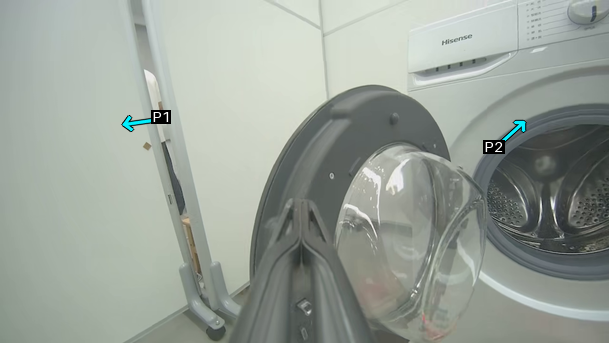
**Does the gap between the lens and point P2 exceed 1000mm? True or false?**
False

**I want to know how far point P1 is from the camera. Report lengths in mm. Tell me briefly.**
653mm.

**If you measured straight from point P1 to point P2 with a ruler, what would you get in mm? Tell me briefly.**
Just about 966mm.

